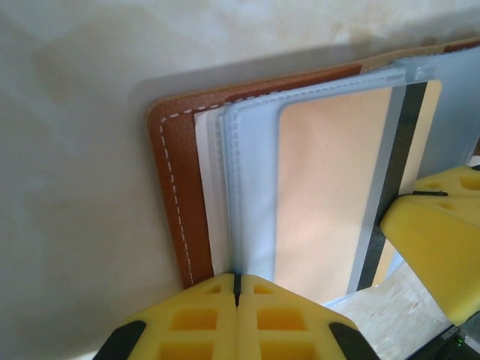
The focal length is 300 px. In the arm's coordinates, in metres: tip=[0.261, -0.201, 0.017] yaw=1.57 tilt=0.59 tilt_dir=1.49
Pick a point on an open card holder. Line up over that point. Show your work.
Open card holder: pixel (171, 187)
Where the gripper would land: (228, 279)
Error right in the image ≈ -0.017 m
Error up in the image ≈ 0.042 m
Image right, in the arm's axes = (cos(yaw), sin(yaw)) = (cos(1.57), sin(1.57)) = (0.001, 1.000)
Image up, in the arm's axes = (-sin(yaw), cos(yaw)) = (-1.000, 0.001)
Move = error right × image right + error up × image up = -0.017 × (0.001, 1.000) + 0.042 × (-1.000, 0.001) = (-0.042, -0.017) m
Goal = tip + move = (0.261, -0.201) + (-0.042, -0.017) = (0.219, -0.218) m
Distance to move = √((-0.042)² + (-0.017)²) = 0.045 m
Lined up already (within 0.02 m)? 0.045 ≥ 0.02, so no
